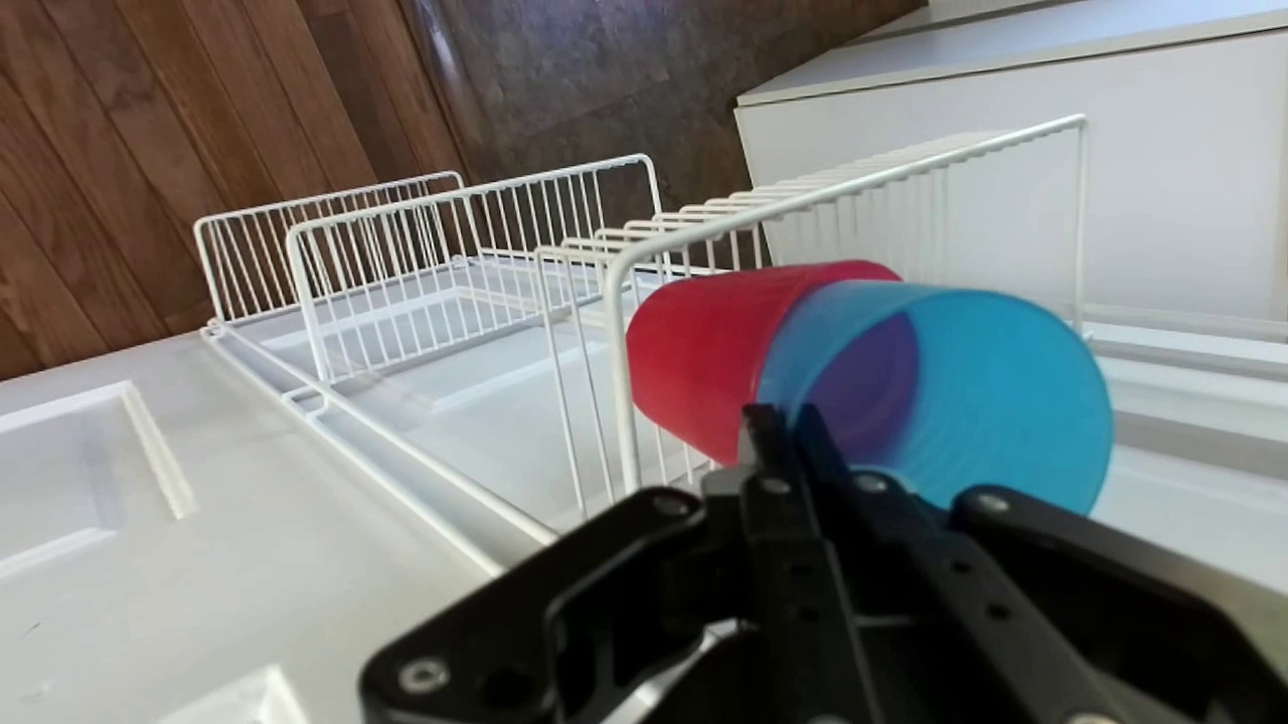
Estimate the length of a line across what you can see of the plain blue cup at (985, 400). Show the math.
True span ≈ 8.3 cm
Edge pixels: (759, 379), (1111, 413)
Span in the image = √((1111 − 759)² + (413 − 379)²) = 354 px
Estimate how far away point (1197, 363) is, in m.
0.349
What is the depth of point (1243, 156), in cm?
78.6
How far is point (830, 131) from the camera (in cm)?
118.7
